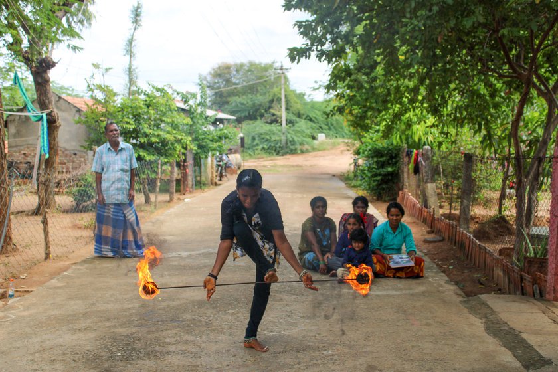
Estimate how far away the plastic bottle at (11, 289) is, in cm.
640.2
